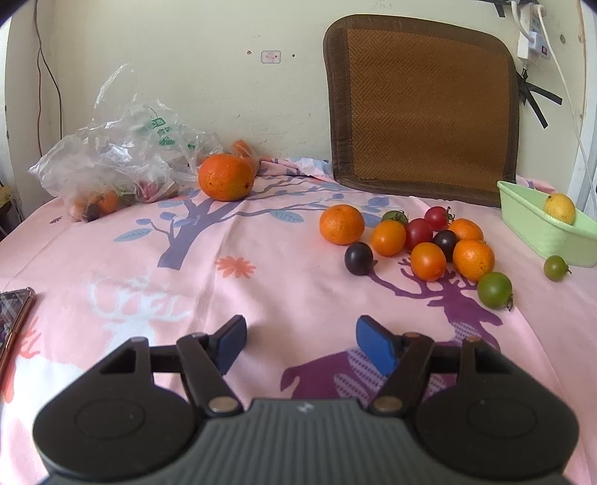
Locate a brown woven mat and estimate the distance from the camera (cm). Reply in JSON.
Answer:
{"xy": [421, 108], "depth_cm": 41.0}

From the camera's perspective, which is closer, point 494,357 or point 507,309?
point 494,357

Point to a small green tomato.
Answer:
(555,267)

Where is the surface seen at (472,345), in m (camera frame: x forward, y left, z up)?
(0.083, -0.060, -0.032)

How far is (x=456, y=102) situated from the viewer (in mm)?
393

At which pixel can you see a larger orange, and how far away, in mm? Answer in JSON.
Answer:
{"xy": [226, 177], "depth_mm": 320}

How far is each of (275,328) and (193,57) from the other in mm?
495

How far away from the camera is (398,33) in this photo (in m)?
0.339

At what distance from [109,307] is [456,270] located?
0.289m

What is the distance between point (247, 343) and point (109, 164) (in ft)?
1.188

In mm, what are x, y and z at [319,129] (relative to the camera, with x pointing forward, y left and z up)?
(462, -25, 228)

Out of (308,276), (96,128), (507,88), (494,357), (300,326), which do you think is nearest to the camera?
(494,357)

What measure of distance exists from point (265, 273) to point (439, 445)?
0.184 metres

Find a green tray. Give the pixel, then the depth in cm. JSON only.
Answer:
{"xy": [537, 231], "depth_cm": 24.6}

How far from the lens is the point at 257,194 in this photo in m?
0.371

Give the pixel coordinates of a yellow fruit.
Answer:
(558, 207)

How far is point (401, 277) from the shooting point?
0.706ft

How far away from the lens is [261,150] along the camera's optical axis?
19.11 inches

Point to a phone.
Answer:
(12, 316)

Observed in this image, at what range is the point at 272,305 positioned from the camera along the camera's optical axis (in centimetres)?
18.5

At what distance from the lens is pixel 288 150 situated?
19.10 inches

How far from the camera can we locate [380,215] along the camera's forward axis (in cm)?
31.8

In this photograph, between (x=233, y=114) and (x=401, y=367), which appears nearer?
(x=401, y=367)
